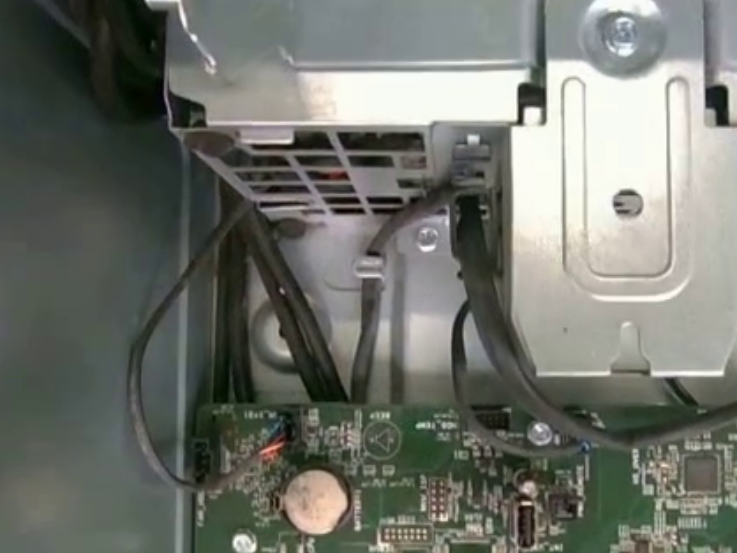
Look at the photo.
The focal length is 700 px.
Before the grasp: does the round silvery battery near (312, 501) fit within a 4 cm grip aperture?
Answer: yes
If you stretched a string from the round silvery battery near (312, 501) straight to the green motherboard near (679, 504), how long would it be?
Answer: ~11.6 cm
